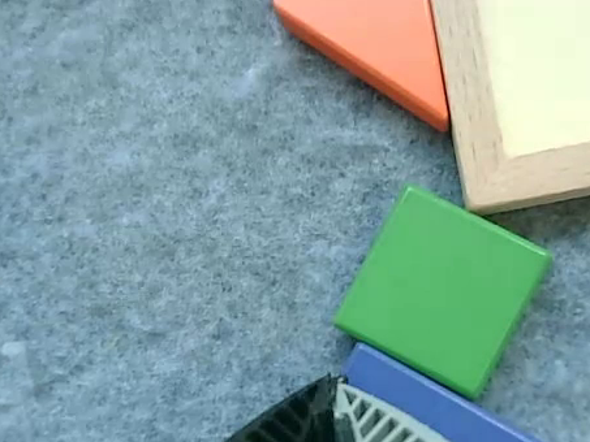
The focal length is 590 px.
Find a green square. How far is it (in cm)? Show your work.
Pixel: (447, 281)
Opposite edges: (369, 251), (513, 327)
Apparent span = √((513 - 369)² + (327 - 251)²) = 163 px
Physical span ≈ 3.5 cm
Depth = focal length · physical span / apparent span = 590 · 3.5 / 163 = 12.7 cm
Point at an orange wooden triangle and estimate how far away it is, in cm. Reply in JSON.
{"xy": [380, 35], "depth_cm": 13.1}
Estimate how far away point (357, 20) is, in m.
0.132
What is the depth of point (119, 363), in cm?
14.4
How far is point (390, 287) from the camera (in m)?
0.127
